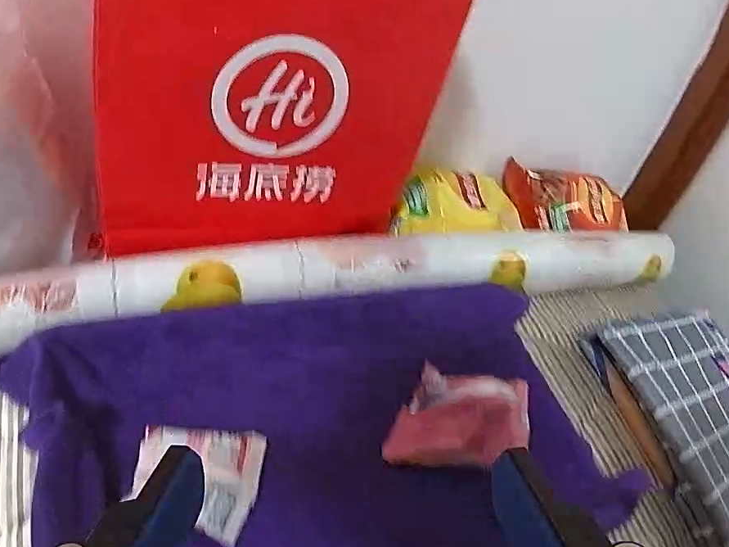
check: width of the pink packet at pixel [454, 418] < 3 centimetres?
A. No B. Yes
A.
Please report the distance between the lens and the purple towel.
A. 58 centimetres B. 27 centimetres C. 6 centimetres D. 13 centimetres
B.
